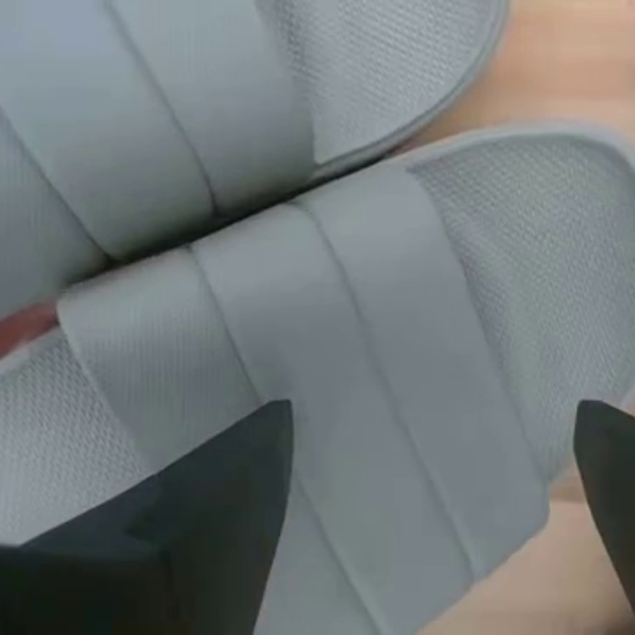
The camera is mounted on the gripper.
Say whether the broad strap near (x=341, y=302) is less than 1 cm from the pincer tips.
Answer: No.
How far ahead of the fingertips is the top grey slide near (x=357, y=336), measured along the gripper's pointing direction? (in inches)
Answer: 0.7 in.
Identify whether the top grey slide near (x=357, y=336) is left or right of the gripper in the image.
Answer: Left.
